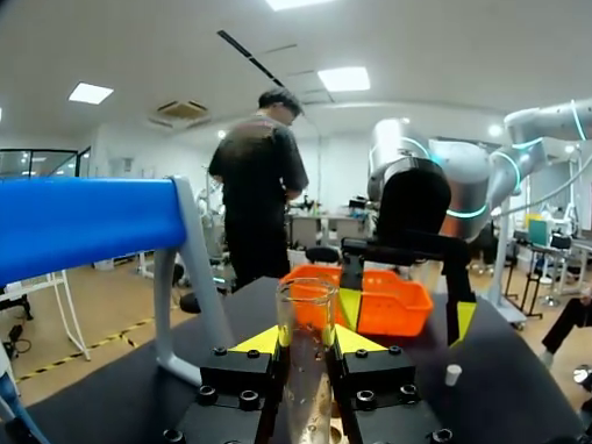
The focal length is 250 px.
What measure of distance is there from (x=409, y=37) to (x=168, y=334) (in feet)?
9.019

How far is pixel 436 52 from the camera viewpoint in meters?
1.841

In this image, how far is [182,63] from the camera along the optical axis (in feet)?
7.217

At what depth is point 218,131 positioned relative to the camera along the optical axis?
4.867 metres

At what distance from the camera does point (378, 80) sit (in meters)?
2.764

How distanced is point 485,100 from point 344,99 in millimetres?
2242

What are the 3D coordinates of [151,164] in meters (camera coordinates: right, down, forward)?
(-2.966, -1.215, 4.376)

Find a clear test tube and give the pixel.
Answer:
(308, 393)

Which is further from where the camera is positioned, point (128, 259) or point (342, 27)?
point (128, 259)

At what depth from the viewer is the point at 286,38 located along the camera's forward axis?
1977 millimetres

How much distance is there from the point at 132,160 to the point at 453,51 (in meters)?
5.147

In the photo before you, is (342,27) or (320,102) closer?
(342,27)

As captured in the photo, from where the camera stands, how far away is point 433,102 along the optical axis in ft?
10.091

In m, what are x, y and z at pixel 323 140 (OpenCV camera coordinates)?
(0.611, -1.836, 5.293)

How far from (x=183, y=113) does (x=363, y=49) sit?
3.130 metres

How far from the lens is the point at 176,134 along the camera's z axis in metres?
4.538

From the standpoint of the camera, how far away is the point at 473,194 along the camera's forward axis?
30.1 centimetres

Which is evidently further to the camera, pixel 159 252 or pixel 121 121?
pixel 121 121
